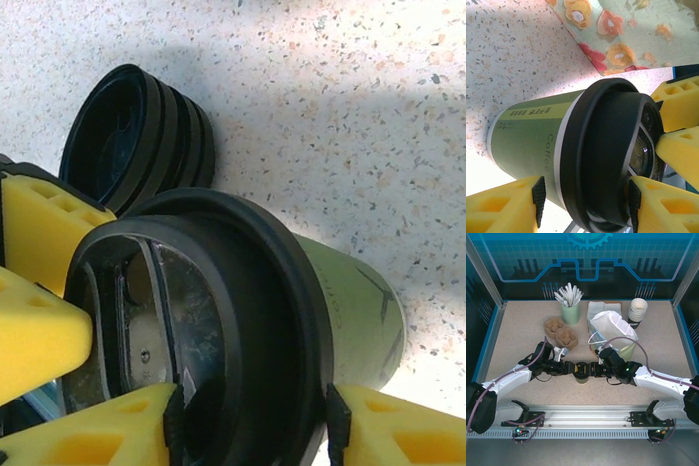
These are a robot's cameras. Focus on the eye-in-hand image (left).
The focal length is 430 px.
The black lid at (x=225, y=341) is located 1.7 cm from the end effector's fingertips.
